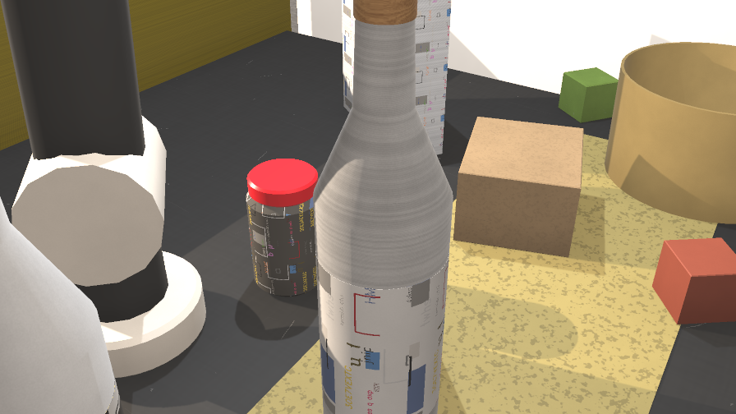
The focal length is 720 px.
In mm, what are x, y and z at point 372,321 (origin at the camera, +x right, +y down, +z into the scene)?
(2, 62, 390)

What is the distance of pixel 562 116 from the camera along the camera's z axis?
0.916 m

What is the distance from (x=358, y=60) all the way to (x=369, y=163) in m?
0.050

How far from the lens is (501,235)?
66.2 centimetres

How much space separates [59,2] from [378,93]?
0.201 m

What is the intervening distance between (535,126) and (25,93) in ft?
1.537

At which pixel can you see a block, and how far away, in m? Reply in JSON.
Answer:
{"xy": [697, 280], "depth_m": 0.555}

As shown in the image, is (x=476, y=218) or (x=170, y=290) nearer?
(x=170, y=290)

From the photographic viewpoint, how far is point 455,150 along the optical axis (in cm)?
83.6

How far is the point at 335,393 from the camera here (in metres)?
0.435

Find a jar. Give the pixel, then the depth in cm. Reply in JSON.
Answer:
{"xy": [282, 226], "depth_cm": 56.5}

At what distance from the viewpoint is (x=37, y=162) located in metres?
0.466

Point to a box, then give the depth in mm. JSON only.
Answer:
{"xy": [520, 186], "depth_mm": 630}

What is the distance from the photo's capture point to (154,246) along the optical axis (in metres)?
0.487

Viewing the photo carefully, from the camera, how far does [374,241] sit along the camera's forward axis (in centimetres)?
36.2

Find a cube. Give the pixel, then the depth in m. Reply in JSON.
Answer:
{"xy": [588, 94], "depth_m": 0.878}

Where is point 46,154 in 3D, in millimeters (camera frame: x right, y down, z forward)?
(-206, -34, 461)

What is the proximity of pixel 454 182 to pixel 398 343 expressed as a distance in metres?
0.395

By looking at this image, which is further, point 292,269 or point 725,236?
point 725,236

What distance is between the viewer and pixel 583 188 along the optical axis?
76.1cm

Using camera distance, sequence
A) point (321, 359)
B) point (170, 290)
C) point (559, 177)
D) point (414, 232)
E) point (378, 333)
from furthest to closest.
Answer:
point (559, 177), point (170, 290), point (321, 359), point (378, 333), point (414, 232)
